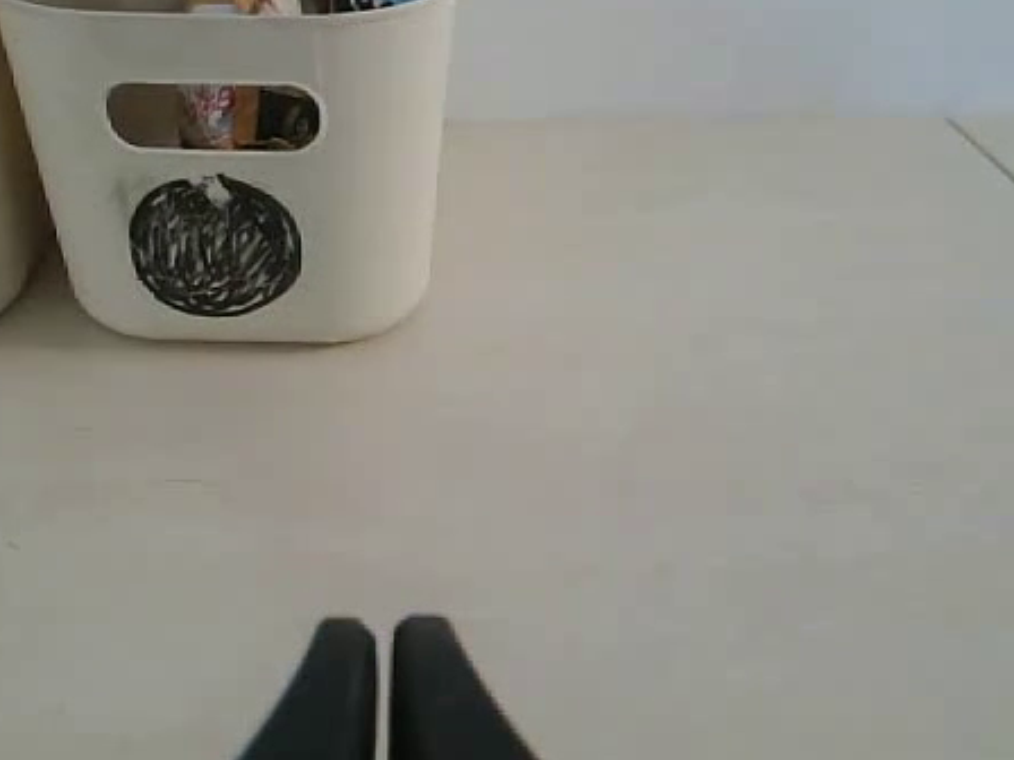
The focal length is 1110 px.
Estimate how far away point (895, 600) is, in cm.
35.6
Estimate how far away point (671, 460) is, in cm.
41.2
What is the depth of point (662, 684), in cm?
32.8
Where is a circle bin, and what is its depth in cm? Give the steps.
Pixel: (367, 170)
Edge pixels: (30, 122), (442, 122)
Apparent size = 442 - 30 = 412 px
Physical size ~ 15.6 cm
Distance from the camera = focal length * physical size / apparent size = 1110 * 15.6 / 412 = 42.0 cm
